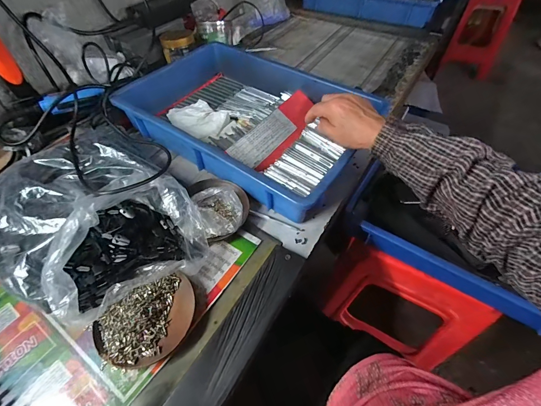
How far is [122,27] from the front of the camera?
0.611 metres

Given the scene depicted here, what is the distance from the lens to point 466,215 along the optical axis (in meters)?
0.314

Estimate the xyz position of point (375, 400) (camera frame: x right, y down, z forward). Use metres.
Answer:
(0.139, 0.261, 0.366)

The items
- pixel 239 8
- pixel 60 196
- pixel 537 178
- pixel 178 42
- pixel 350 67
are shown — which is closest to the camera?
pixel 537 178

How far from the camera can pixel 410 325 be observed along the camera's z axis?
975 millimetres

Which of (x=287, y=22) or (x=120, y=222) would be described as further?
(x=287, y=22)

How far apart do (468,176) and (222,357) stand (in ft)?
1.131

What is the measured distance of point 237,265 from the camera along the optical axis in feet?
1.260

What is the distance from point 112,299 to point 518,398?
399 mm

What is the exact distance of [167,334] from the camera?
1.061ft

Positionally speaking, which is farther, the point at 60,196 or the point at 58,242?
the point at 60,196

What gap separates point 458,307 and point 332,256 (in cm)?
59.4

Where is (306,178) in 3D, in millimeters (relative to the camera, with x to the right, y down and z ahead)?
(59, -39, 448)

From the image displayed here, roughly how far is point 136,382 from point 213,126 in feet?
1.409

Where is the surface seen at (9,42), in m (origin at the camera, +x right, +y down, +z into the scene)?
(-0.471, -0.290, 0.500)

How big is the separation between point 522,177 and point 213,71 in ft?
2.029

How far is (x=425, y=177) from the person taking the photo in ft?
1.097

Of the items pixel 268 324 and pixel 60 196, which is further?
pixel 60 196

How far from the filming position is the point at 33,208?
1.205 feet

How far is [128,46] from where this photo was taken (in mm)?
609

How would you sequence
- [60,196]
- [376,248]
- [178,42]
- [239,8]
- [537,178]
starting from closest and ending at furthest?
[537,178]
[60,196]
[376,248]
[178,42]
[239,8]

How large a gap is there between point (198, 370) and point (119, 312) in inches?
4.52

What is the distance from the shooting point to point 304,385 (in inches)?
26.28
